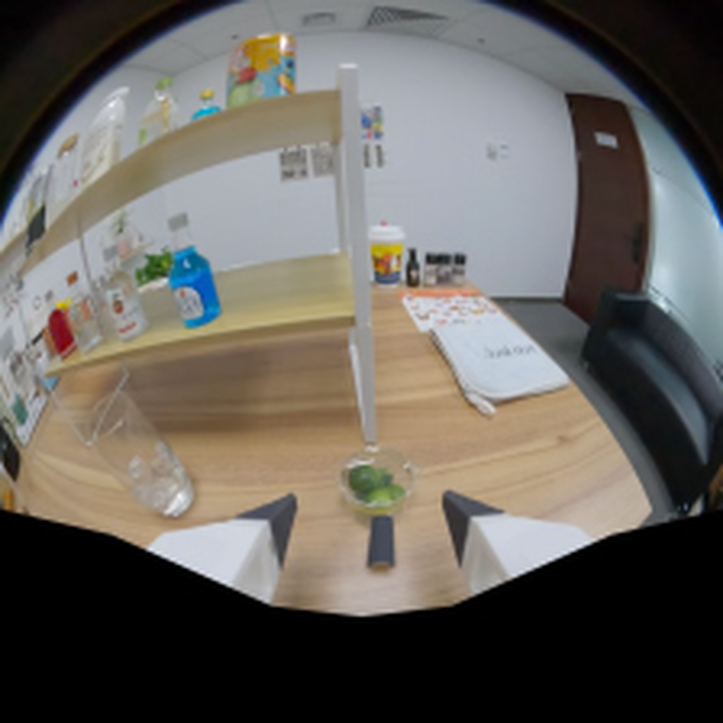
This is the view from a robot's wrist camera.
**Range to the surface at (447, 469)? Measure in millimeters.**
271

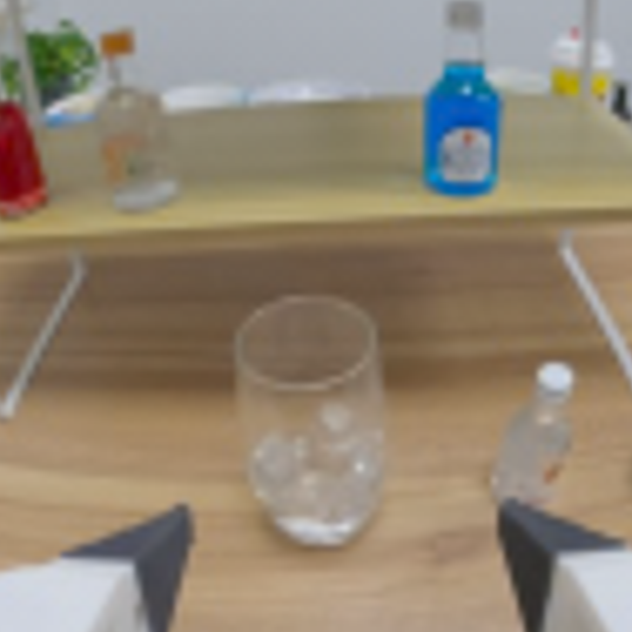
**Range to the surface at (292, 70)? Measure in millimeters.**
1994

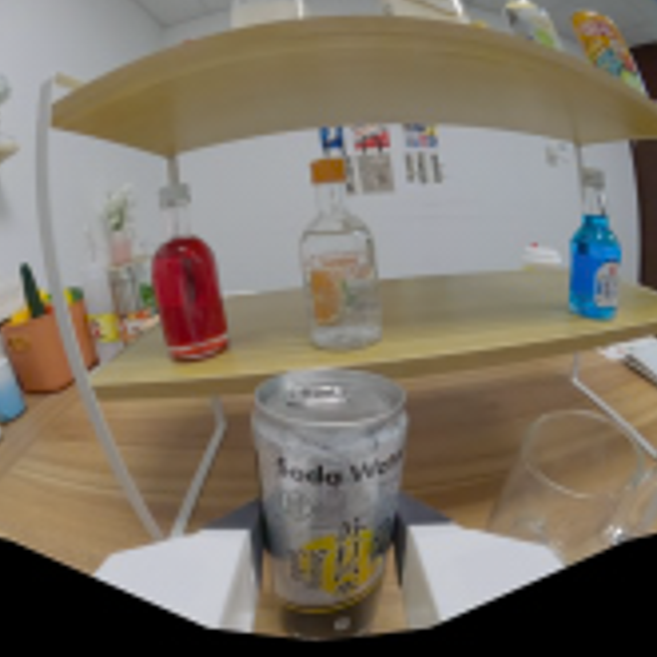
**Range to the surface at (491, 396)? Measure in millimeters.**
401

